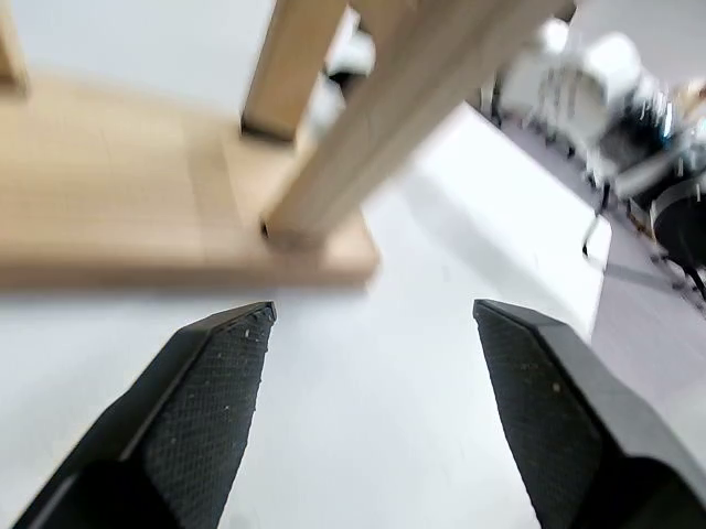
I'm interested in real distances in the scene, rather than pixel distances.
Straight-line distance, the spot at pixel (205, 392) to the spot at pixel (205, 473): 1.6 cm.
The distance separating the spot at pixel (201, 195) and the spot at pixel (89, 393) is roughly 10.6 cm.
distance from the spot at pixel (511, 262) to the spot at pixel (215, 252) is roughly 27.3 cm
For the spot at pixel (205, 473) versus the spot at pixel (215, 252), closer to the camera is the spot at pixel (205, 473).
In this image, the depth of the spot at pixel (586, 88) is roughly 24.2 cm.
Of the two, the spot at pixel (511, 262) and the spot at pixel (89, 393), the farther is the spot at pixel (511, 262).
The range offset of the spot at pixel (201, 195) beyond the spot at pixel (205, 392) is 11.6 cm.
